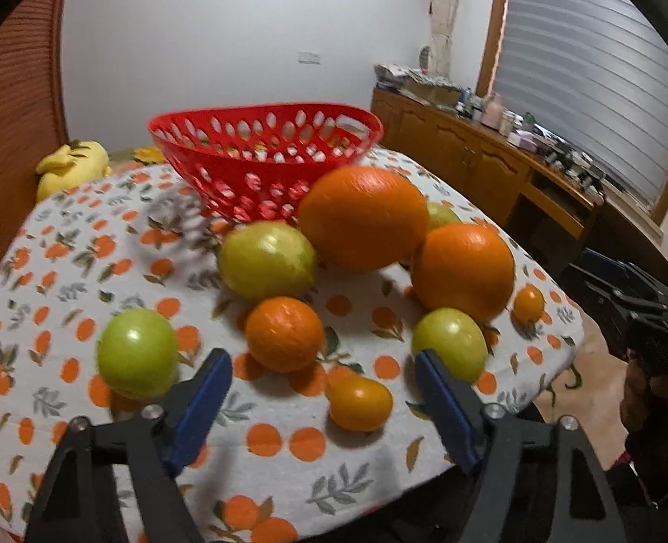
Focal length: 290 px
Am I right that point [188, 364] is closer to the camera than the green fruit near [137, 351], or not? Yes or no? no
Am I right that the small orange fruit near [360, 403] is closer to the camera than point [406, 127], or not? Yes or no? yes
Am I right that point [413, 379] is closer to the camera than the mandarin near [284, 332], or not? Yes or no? no
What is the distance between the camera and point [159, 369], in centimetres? 12.4 centimetres
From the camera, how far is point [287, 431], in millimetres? 143 millimetres
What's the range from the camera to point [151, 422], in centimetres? 5.9 centimetres
